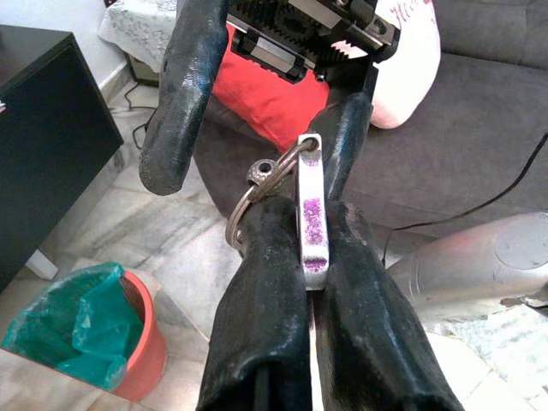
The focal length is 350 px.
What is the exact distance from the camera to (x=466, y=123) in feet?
2.420

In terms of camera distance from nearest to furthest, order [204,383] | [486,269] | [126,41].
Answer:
[204,383], [486,269], [126,41]

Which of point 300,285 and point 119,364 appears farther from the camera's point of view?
point 119,364

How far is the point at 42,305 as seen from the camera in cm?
72.3

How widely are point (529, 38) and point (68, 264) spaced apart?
1.418m

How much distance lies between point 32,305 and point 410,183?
2.727 feet

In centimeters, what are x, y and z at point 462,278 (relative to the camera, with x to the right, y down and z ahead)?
(19.3, 7.8, 35.5)

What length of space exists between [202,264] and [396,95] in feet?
2.370

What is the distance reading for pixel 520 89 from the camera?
2.637 feet

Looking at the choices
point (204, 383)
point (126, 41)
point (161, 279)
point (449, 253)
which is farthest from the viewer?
point (126, 41)

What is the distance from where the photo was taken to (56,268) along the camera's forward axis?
3.388 feet

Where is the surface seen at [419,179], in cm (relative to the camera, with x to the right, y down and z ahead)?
(30.1, -5.1, 72.8)

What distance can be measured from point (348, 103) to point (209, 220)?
1.056 m

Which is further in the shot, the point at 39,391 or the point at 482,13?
the point at 482,13

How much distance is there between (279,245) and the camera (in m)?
0.074

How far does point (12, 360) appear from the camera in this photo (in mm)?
173

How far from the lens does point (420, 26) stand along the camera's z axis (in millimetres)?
657

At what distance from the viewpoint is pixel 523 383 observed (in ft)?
2.727

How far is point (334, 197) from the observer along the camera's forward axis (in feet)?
0.375

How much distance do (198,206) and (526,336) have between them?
102.6 cm

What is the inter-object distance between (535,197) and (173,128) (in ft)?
2.604

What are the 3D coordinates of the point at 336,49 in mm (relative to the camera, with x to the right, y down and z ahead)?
(25, -65, 145)
